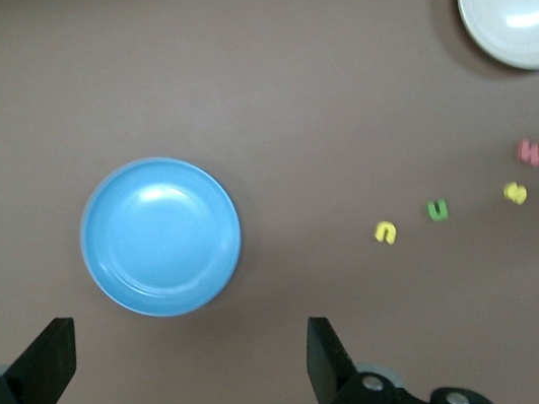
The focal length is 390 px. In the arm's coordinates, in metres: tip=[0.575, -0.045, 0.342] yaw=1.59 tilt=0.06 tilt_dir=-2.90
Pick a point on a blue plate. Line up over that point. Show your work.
Blue plate: pixel (160, 230)
Spot straight below the gripper: (213, 216)
Error right in the picture ≈ -0.068 m
Error up in the picture ≈ -0.018 m
Picture right, in the arm's axes = (cos(yaw), sin(yaw)) = (cos(1.59), sin(1.59)) = (-0.019, 1.000)
Picture up, in the arm's axes = (-sin(yaw), cos(yaw)) = (-1.000, -0.019)
Move = error right · picture right + error up · picture up = -0.068 · (-0.019, 1.000) + (-0.018) · (-1.000, -0.019) = (0.019, -0.068) m
Goal = tip + move = (0.575, -0.045) + (0.019, -0.068) = (0.594, -0.113) m
Length of the move = √(0.019² + (-0.068)²) = 0.071 m
Lined up to begin with (within 0.02 m)? 0.071 ≥ 0.02, so no
